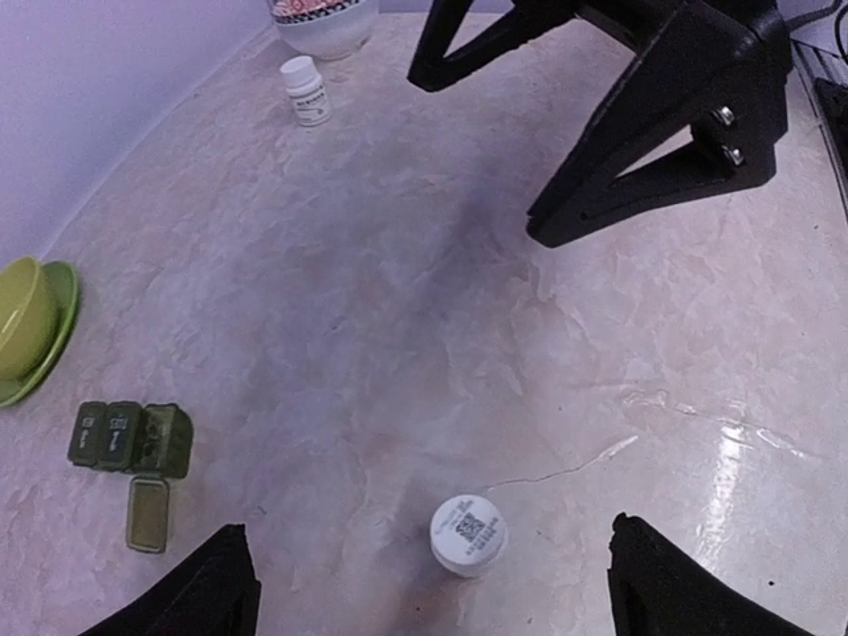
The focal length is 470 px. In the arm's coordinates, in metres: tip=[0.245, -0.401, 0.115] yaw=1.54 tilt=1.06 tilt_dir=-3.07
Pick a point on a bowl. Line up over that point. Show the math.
Bowl: pixel (28, 301)
Going straight down, the gripper lands at: (462, 565)
Gap right in the picture ≈ -0.309 m
Gap up in the picture ≈ 0.152 m
Picture right, in the arm's axes = (cos(yaw), sin(yaw)) = (cos(1.54), sin(1.54)) = (0.031, 1.000)
Picture up, in the arm's axes = (-sin(yaw), cos(yaw)) = (-1.000, 0.031)
Move = gap right * picture right + gap up * picture up = -0.309 * (0.031, 1.000) + 0.152 * (-1.000, 0.031) = (-0.162, -0.304) m
Target = tip + move = (0.245, -0.401) + (-0.162, -0.304) = (0.083, -0.705) m
Distance to move = sqrt((-0.162)^2 + (-0.304)^2) = 0.344 m
Already lined up (within 0.02 m)? 0.344 >= 0.02, so no
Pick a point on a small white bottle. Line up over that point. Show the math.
Small white bottle: pixel (301, 78)
Going straight down, the gripper lands at: (462, 565)
Gap right in the picture ≈ -0.110 m
Gap up in the picture ≈ 0.352 m
Picture right, in the arm's axes = (cos(yaw), sin(yaw)) = (cos(1.54), sin(1.54)) = (0.031, 1.000)
Picture up, in the arm's axes = (-sin(yaw), cos(yaw)) = (-1.000, 0.031)
Move = gap right * picture right + gap up * picture up = -0.110 * (0.031, 1.000) + 0.352 * (-1.000, 0.031) = (-0.355, -0.099) m
Target = tip + move = (0.245, -0.401) + (-0.355, -0.099) = (-0.110, -0.500) m
Distance to move = sqrt((-0.355)^2 + (-0.099)^2) = 0.369 m
Already lined up (within 0.02 m)? 0.369 >= 0.02, so no
